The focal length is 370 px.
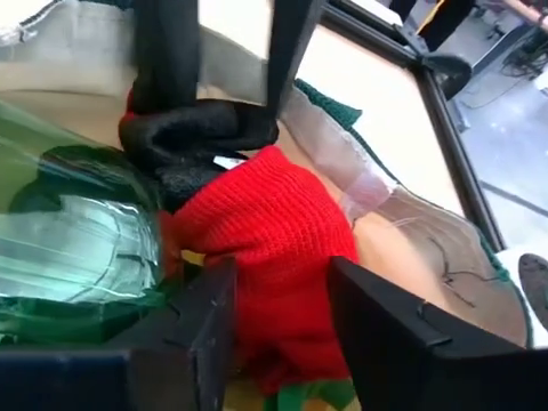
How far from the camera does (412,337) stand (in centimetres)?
6.4

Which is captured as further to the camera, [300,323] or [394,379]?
[300,323]

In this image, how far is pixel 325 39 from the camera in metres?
0.481

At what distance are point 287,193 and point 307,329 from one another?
0.041 metres

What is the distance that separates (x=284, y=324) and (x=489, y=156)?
3124mm

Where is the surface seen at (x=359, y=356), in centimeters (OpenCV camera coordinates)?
(1.9, 3.4, 8.5)

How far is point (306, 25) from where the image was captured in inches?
4.15

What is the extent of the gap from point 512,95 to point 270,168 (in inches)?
175.03

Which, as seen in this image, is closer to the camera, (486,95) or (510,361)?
(510,361)

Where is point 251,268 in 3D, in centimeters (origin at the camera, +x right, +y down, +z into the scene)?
(-0.7, 1.8, 10.6)

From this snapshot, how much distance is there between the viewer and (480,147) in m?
2.803

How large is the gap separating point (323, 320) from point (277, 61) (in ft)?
0.257

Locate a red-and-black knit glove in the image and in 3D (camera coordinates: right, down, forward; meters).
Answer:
(272,244), at (-0.001, 0.011, 0.104)

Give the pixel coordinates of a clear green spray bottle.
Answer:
(5, 217)

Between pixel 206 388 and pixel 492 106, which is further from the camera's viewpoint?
pixel 492 106

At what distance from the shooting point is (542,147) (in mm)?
3462

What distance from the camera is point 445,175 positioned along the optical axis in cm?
44.7

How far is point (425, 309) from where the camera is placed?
0.074 metres

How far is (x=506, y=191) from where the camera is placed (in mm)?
2644
